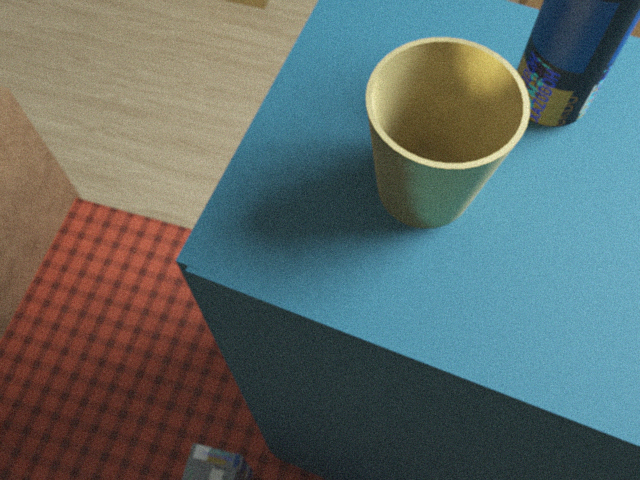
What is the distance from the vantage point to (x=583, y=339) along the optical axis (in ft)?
1.25

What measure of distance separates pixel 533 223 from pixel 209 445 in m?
0.85

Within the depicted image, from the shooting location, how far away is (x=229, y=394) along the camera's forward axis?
116.0 cm

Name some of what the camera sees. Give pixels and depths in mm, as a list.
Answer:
- cup [441,124]: 414 mm

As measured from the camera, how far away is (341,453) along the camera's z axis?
790mm

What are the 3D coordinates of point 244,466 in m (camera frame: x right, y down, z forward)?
(-0.112, 0.336, 0.987)

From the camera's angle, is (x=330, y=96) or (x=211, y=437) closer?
(x=330, y=96)

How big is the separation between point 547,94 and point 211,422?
2.922 feet

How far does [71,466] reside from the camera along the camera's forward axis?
110.9cm

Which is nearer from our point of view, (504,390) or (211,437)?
(504,390)

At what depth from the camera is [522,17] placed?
489 millimetres

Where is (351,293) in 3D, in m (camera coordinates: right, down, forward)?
(0.019, 0.032, 0.395)

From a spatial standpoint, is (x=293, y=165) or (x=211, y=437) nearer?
(x=293, y=165)

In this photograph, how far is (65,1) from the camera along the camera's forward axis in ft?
9.17

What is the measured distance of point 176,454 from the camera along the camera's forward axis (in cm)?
111.7

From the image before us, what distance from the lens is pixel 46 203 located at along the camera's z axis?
123.6 centimetres

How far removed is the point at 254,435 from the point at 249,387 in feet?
1.68

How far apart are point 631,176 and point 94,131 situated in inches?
92.73
